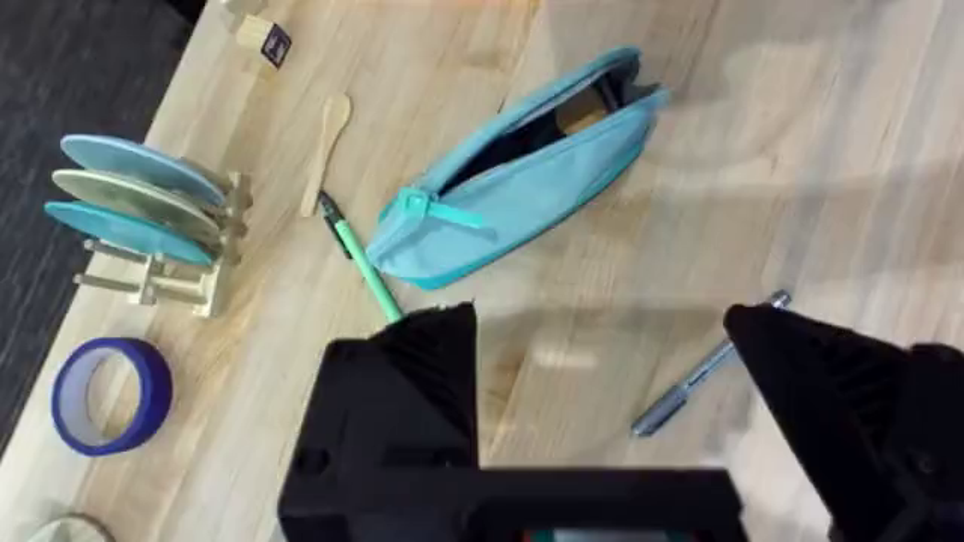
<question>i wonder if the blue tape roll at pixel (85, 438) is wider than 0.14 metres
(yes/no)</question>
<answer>No</answer>
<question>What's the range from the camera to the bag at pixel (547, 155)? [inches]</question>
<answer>13.2 inches</answer>
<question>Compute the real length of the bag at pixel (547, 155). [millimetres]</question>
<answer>235 millimetres</answer>
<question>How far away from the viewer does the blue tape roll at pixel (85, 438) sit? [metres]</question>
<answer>0.461 metres</answer>
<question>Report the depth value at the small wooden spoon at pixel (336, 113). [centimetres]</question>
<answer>47.4 centimetres</answer>
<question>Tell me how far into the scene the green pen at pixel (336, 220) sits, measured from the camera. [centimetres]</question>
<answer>45.3 centimetres</answer>
